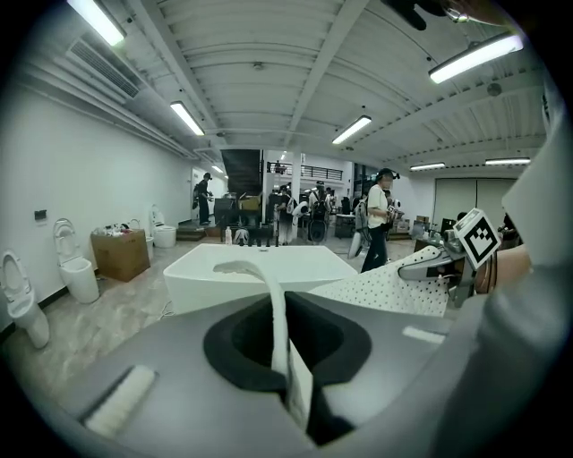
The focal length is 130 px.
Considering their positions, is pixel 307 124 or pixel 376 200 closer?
pixel 376 200

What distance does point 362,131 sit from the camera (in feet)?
8.662

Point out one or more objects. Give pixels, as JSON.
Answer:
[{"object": "mat", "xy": [277, 313]}, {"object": "bathtub", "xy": [260, 274]}]

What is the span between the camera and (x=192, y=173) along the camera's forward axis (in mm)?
4393

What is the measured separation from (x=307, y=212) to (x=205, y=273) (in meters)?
2.424

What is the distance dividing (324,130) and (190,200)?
16.728 feet

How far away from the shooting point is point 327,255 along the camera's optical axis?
1.391 m

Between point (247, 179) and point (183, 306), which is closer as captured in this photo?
point (183, 306)

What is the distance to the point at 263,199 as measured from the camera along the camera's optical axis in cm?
429.0

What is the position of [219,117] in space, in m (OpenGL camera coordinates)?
(-1.440, 2.459, -2.369)

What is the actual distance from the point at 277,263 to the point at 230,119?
10.847 feet

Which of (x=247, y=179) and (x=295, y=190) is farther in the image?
(x=247, y=179)

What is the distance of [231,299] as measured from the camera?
850 mm

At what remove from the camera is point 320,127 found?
2.800 meters

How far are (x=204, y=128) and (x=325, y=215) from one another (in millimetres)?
3624

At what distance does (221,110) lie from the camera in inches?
83.39

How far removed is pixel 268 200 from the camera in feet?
14.442

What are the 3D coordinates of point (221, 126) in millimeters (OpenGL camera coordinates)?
(-1553, 2505, -2730)
